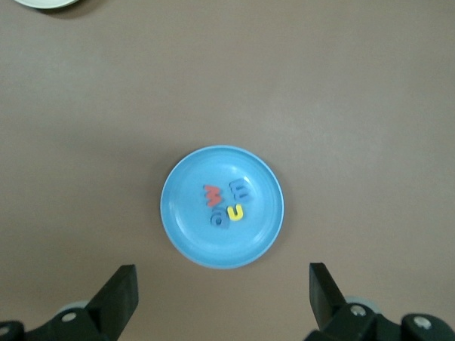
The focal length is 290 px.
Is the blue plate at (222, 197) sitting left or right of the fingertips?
Left
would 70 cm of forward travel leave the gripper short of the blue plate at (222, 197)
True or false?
False
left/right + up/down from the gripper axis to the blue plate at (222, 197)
2.1 cm to the left, 3.6 cm down
